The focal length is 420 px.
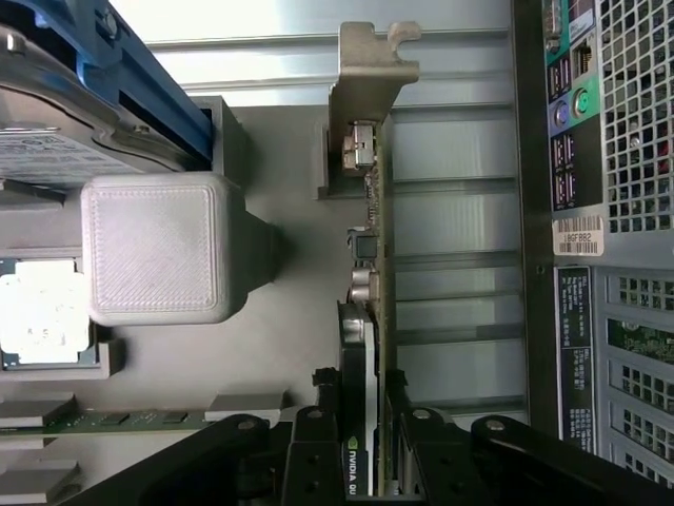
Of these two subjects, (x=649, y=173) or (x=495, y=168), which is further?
(x=495, y=168)

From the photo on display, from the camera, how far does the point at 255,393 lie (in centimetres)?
21.5

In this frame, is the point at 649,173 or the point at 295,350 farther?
the point at 295,350

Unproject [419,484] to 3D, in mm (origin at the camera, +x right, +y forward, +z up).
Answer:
(16, 80, -44)

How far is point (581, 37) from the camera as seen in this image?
0.176m

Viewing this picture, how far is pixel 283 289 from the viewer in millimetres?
217

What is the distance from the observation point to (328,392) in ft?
0.427

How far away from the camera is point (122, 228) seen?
7.5 cm

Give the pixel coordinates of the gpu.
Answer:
(371, 265)

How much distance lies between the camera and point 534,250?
0.679ft

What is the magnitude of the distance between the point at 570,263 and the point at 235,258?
17.3cm

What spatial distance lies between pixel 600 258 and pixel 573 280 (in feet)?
0.123

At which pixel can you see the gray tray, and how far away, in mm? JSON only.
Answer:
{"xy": [285, 349], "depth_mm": 217}

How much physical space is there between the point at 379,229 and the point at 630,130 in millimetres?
101

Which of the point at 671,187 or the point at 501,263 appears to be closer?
the point at 671,187

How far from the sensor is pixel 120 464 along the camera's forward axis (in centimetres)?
21.5

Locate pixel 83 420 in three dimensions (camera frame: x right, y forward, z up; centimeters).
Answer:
(-12.3, 20.0, -7.9)

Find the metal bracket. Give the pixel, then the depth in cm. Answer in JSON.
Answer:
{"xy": [369, 63], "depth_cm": 11.4}

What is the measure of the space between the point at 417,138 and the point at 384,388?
0.451ft

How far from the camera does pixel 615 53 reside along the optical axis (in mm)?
157
